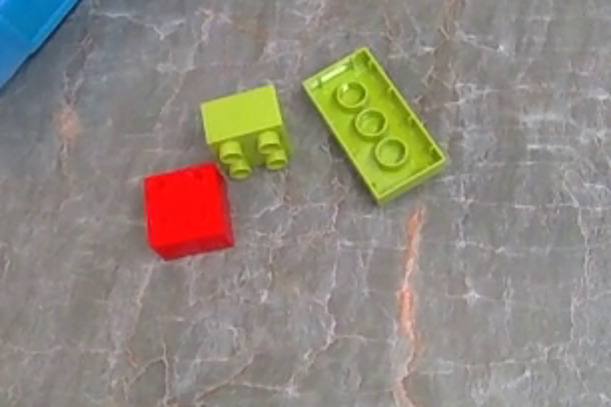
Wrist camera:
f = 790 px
**Question:** In photo terms, if a rope tied to the small red square brick at <188, 210> is pulled leftwards, does the small red square brick at <188, 210> move away from the centre or toward the centre?
1. toward the centre
2. away from the centre
**Answer:** 2. away from the centre

**Question:** Would the small red square brick at <188, 210> be in the half of this photo touching the neighbouring image if the neighbour went on the left?
1. yes
2. no
**Answer:** 1. yes

**Question:** Is a rightward sweep from the image centre the one that risks meeting the bright blue plastic bin at <8, 28>?
1. yes
2. no
**Answer:** 2. no

